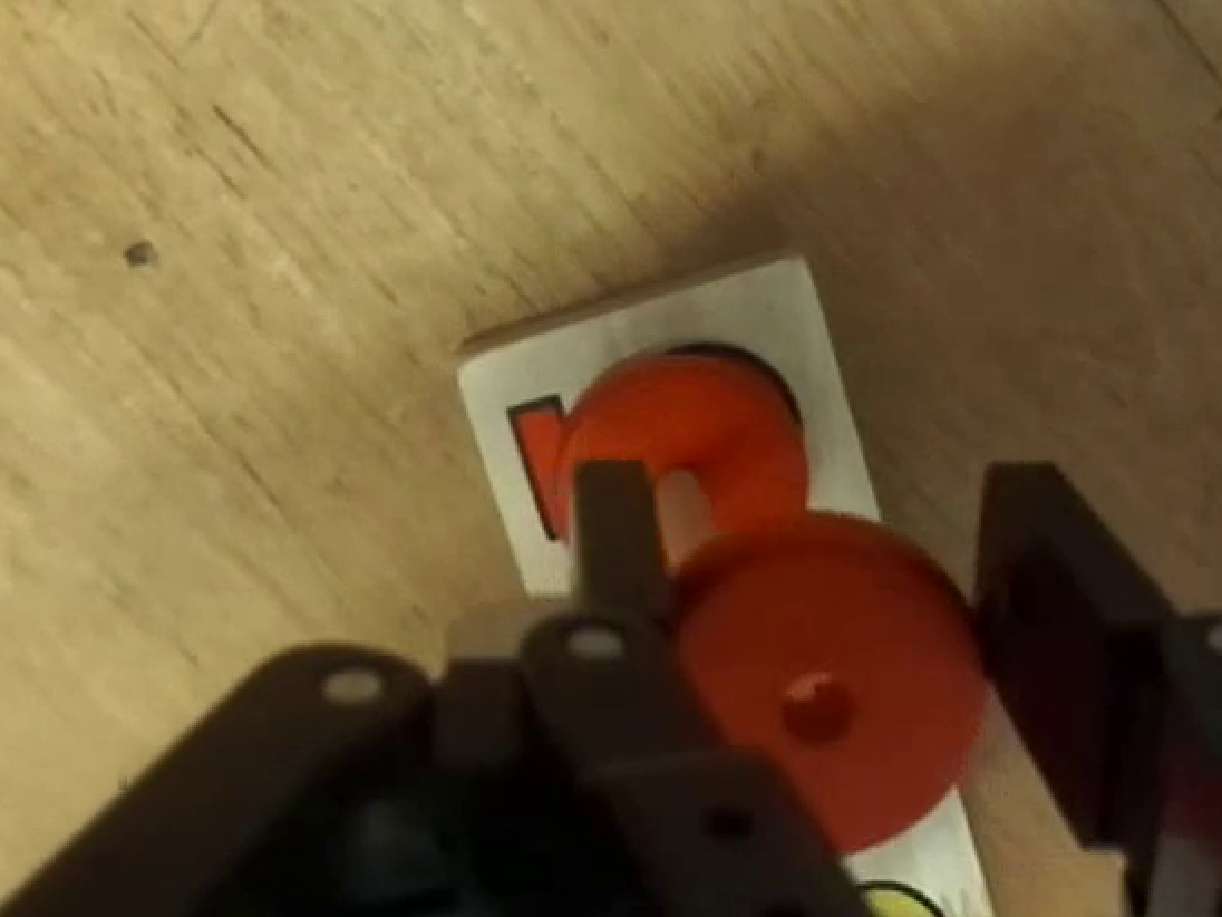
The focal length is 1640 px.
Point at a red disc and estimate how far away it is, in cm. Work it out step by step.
Location: (821, 610)
Opposite edges: (719, 540), (957, 778)
Apparent size = √((957 - 719)² + (778 - 540)²) = 337 px
True size ≈ 3.2 cm
Depth = focal length × true size / apparent size = 1640 × 3.2 / 337 = 15.6 cm
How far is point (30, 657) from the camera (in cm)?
26.2
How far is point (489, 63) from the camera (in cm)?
24.0
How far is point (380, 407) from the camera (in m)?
0.252
